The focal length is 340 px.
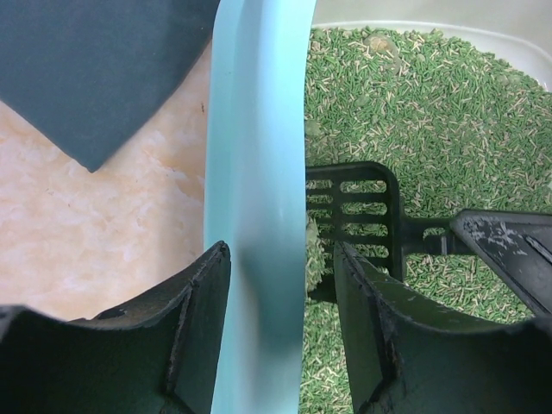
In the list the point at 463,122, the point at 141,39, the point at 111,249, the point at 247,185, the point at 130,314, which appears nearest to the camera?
the point at 130,314

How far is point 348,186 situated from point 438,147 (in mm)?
103

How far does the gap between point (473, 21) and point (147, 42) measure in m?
0.261

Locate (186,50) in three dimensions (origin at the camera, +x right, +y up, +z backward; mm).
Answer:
(-70, 118, -251)

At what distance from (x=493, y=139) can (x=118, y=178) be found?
32.1 centimetres

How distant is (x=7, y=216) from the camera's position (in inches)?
10.00

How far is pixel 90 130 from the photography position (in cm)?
24.2

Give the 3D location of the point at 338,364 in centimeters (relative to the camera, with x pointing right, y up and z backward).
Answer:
(4.4, -11.8, -25.2)

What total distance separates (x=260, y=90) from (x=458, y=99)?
9.20 inches

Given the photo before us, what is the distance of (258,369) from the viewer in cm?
12.4

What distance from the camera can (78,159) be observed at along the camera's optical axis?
0.243 m

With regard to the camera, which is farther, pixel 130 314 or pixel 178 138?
pixel 178 138

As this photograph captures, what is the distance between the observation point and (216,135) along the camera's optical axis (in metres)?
0.182

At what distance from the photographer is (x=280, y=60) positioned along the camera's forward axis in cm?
12.2

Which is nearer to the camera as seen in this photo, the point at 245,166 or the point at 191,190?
the point at 245,166

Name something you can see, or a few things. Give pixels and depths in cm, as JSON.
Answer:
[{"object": "dark blue-grey sheet", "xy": [96, 60], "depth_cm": 23.7}]

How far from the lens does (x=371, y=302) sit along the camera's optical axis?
87 mm

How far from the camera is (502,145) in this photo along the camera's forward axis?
29.5cm
